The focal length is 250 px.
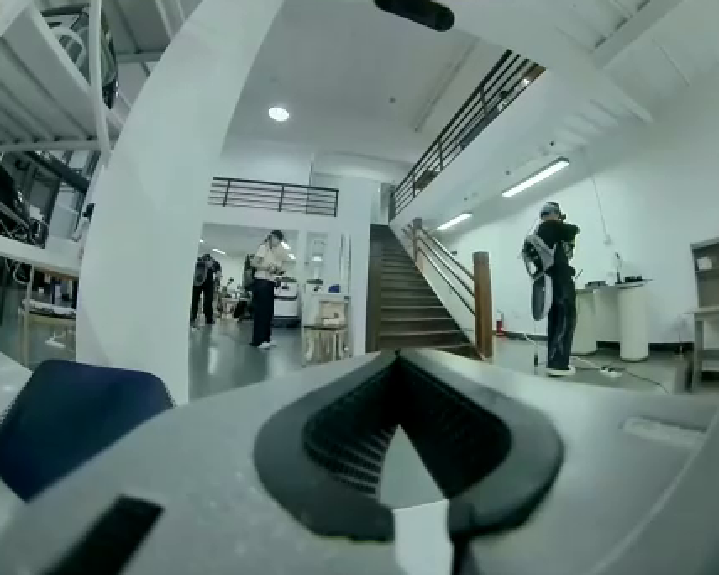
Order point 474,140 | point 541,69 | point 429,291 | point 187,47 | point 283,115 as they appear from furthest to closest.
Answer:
point 283,115, point 429,291, point 474,140, point 541,69, point 187,47

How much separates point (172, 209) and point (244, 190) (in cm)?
622.5

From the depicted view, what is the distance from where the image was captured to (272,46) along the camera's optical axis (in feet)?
11.575

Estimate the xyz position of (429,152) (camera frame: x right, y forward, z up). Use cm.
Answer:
(140.2, 450.3, 272.6)

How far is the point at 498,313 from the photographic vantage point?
4.188m

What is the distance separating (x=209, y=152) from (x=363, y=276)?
6.853ft

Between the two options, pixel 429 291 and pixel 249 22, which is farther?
pixel 429 291

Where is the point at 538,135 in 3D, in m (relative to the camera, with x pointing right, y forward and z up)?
(2.053, 2.117, 1.670)

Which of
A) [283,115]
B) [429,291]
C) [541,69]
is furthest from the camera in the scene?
[283,115]

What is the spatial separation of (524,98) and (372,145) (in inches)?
195.45

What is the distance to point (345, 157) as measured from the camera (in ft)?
21.326

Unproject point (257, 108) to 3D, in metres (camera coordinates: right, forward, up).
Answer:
(-2.769, 5.297, 4.437)

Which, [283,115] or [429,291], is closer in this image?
[429,291]

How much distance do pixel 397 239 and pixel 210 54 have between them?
5439 millimetres

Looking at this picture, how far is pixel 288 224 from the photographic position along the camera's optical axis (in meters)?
5.989

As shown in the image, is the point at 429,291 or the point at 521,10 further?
the point at 429,291

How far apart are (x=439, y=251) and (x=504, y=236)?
122.0cm

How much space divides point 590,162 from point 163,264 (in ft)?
13.369

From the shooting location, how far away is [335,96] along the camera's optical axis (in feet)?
16.281

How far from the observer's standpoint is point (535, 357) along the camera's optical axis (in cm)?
235.0

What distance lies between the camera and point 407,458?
119.4 cm

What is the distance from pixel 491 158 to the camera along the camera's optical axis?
9.064 ft

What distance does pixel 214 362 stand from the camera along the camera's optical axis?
255.9 cm
